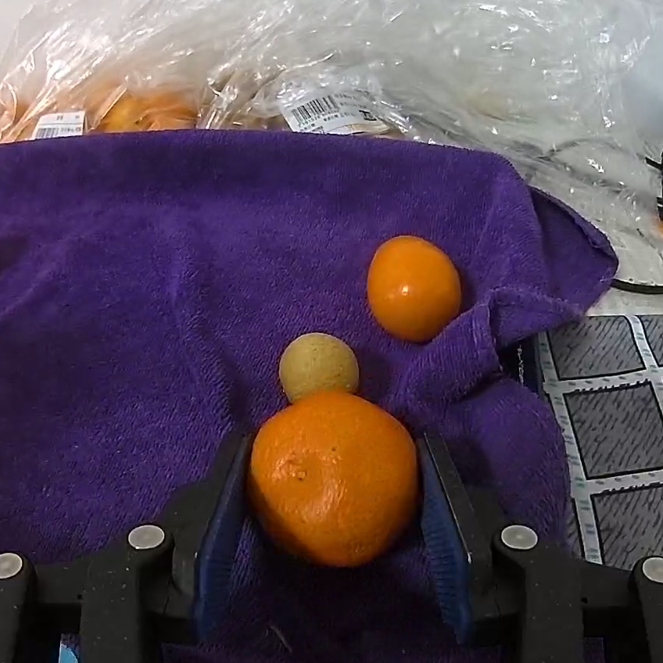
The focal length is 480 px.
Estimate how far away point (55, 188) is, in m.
0.232
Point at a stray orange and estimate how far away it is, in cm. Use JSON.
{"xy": [334, 474], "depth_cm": 9.5}
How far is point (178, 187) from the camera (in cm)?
22.3
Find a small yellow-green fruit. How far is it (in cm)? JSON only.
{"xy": [317, 360], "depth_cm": 13.7}
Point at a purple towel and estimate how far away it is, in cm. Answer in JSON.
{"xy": [130, 322], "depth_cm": 17.4}
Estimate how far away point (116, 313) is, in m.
0.178
